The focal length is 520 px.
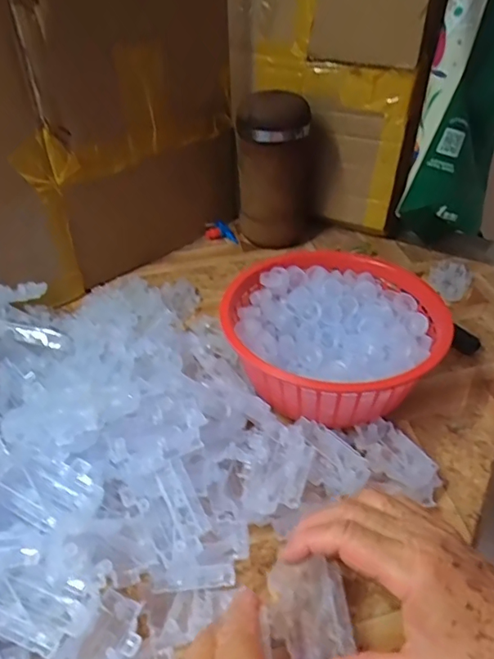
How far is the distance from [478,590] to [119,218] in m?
0.52

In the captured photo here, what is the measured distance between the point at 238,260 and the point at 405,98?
0.28 meters

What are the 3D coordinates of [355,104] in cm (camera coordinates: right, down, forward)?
(13.9, -28.8, 66.8)

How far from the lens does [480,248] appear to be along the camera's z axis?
2.344 ft

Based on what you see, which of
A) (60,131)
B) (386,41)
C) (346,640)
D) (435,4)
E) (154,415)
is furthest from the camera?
(386,41)

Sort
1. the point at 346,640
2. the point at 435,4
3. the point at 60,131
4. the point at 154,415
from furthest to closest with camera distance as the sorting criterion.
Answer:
the point at 435,4
the point at 60,131
the point at 154,415
the point at 346,640

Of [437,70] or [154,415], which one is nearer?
[154,415]

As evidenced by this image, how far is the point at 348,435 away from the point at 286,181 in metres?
0.37

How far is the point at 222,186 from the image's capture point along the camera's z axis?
725 mm

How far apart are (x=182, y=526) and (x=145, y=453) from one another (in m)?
0.06

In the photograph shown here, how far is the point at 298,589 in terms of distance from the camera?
32.1 cm

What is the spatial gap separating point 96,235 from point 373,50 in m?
0.42

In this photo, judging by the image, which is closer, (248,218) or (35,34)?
(35,34)

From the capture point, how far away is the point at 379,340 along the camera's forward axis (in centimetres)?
44.1

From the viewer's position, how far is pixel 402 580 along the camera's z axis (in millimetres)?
269

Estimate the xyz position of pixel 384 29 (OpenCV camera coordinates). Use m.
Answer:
(0.166, -0.363, 0.631)

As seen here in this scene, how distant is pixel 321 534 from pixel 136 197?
456mm

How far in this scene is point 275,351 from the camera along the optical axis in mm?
450

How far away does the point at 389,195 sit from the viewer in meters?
0.70

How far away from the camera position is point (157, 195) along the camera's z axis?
0.64 metres

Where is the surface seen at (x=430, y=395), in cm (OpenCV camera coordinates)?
(16.5, 5.9, 47.0)

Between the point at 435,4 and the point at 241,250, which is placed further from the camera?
the point at 241,250

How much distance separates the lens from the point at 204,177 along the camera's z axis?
0.69 m
